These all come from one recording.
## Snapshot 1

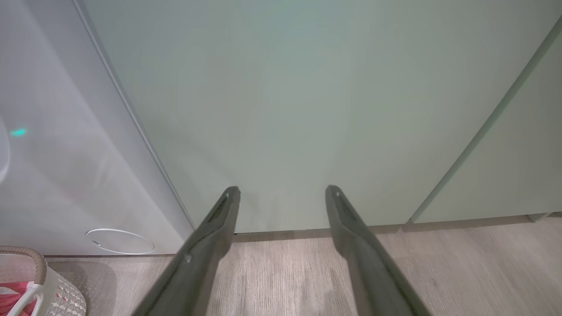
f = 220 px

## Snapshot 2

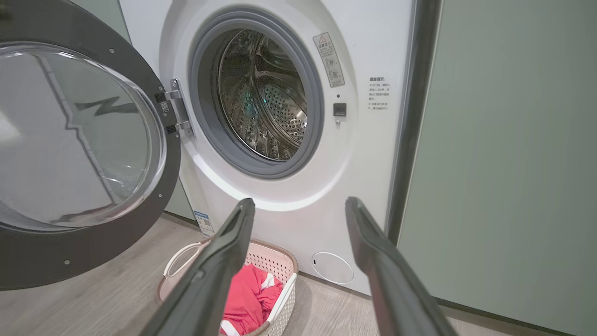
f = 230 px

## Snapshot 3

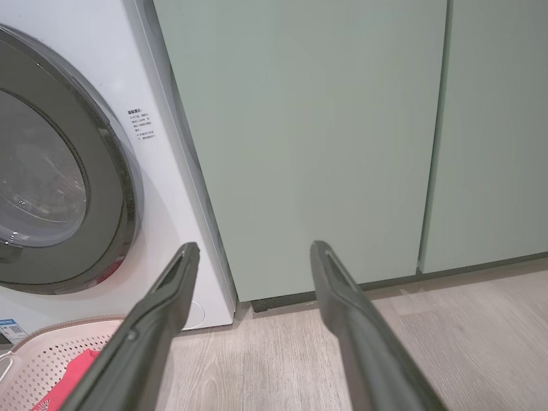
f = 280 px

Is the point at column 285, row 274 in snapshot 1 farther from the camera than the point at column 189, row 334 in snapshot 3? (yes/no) no
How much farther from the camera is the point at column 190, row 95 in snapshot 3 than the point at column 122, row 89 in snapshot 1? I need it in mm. 244
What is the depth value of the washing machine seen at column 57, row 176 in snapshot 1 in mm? 262
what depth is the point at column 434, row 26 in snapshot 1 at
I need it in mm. 185
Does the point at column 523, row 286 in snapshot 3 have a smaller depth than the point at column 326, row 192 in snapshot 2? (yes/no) no
